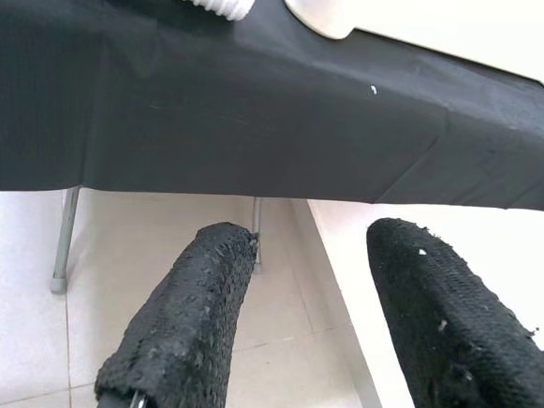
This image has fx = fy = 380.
1. Which lies at a shorter distance from the camera: the spot at column 318, row 392 or the spot at column 293, row 65?
a: the spot at column 293, row 65
b: the spot at column 318, row 392
a
2. Roughly how far is the spot at column 434, row 246 from the spot at column 293, row 65 in the actual scene?
a: 0.273 metres
b: 0.169 metres
c: 0.441 metres
b
3. nearer the camera? the spot at column 434, row 246 or the spot at column 49, row 172
a: the spot at column 49, row 172
b: the spot at column 434, row 246
b
4. What depth would a depth sensor at the camera report for the spot at column 262, row 134?
a: 0.141 metres
b: 0.246 metres
b
5. In this picture, how far from the camera is the spot at column 52, row 155?
a: 0.827 metres
b: 0.111 metres
c: 0.217 metres
d: 0.424 metres
c
